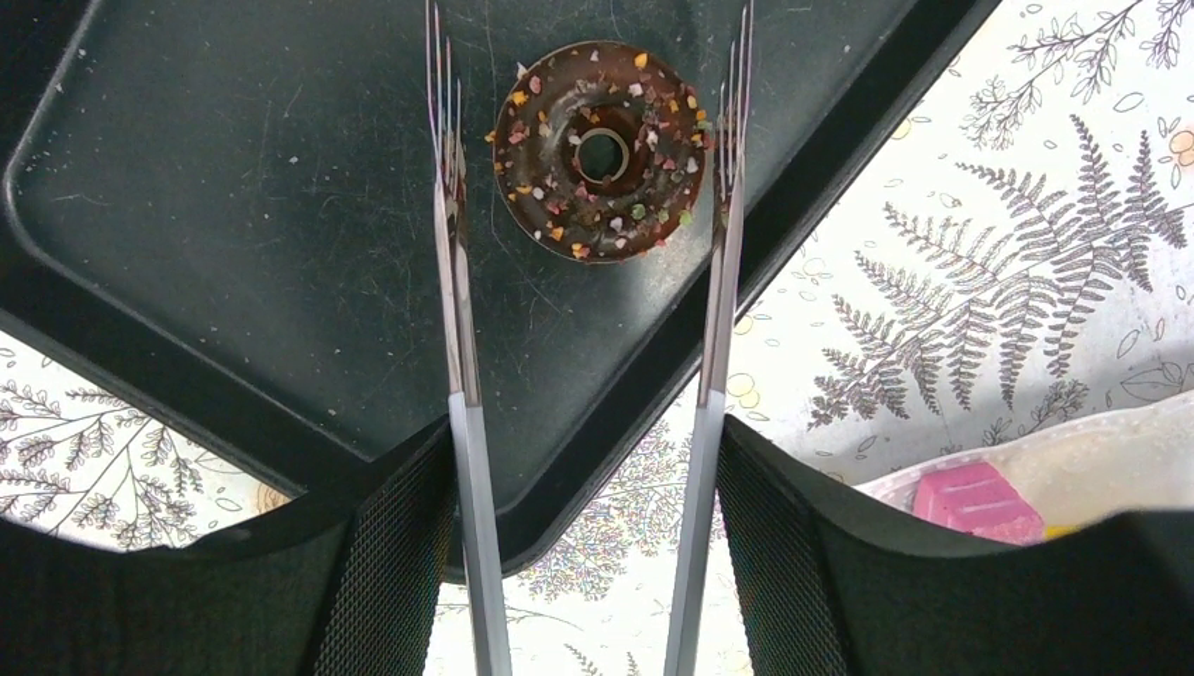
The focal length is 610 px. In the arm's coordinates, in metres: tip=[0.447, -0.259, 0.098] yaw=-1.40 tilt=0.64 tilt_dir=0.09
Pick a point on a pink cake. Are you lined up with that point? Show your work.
Pink cake: at (968, 499)
Spot straight below the gripper: (581, 343)
Gap right in the picture ≈ 0.138 m
Gap up in the picture ≈ -0.051 m
Picture right, in the arm's axes = (cos(yaw), sin(yaw)) = (cos(-1.40), sin(-1.40)) = (0.170, -0.985)
Picture up, in the arm's axes = (-sin(yaw), cos(yaw)) = (0.985, 0.170)
Move = gap right × picture right + gap up × picture up = 0.138 × (0.170, -0.985) + (-0.051) × (0.985, 0.170) = (-0.027, -0.145) m
Goal = tip + move = (0.447, -0.259) + (-0.027, -0.145) = (0.420, -0.404) m
Distance to move = √((-0.027)² + (-0.145)²) = 0.147 m
Lined up (within 0.02 m)? 0.147 ≥ 0.02, so no
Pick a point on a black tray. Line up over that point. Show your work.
Black tray: at (217, 264)
Spot straight below the gripper: (581, 343)
Gap right in the picture ≈ -0.130 m
Gap up in the picture ≈ 0.030 m
Picture right, in the arm's axes = (cos(yaw), sin(yaw)) = (cos(-1.40), sin(-1.40)) = (0.170, -0.985)
Picture up, in the arm's axes = (-sin(yaw), cos(yaw)) = (0.985, 0.170)
Move = gap right × picture right + gap up × picture up = -0.130 × (0.170, -0.985) + 0.030 × (0.985, 0.170) = (0.007, 0.133) m
Goal = tip + move = (0.447, -0.259) + (0.007, 0.133) = (0.454, -0.126) m
Distance to move = √(0.007² + 0.133²) = 0.133 m
Lined up before the move (within 0.02 m)? 0.133 ≥ 0.02, so no
